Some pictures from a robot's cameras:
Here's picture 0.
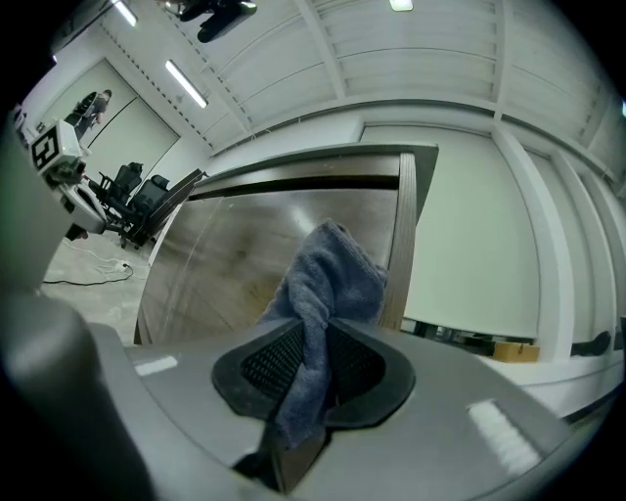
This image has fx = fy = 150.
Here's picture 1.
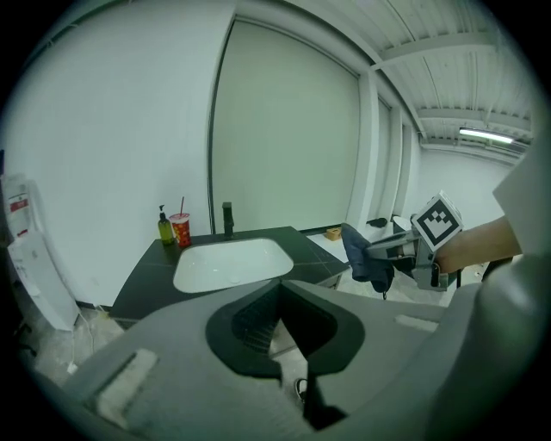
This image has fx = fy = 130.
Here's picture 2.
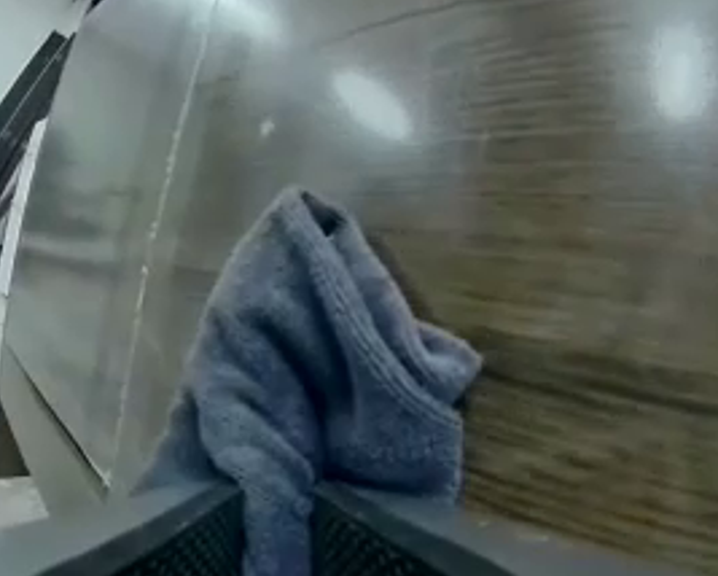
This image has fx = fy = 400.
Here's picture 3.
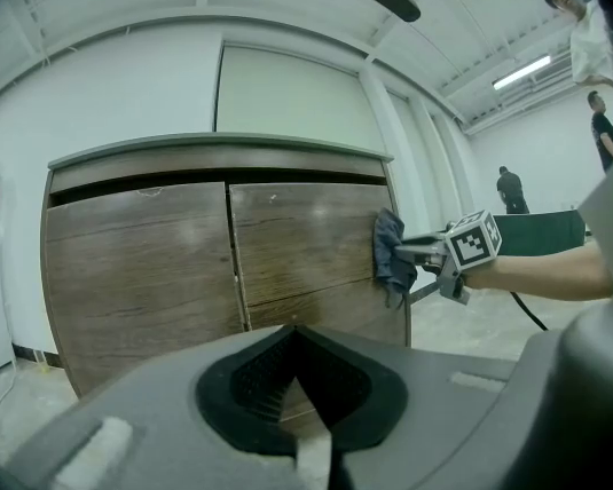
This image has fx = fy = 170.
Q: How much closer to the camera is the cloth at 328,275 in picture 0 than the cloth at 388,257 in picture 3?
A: 24.9 centimeters
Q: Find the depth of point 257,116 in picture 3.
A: 101.7 centimeters
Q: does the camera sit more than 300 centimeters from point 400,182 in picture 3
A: no
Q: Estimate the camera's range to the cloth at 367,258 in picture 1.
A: 23.8 centimeters
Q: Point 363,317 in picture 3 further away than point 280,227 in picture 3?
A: yes
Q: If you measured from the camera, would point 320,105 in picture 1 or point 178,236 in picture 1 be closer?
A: point 178,236 in picture 1
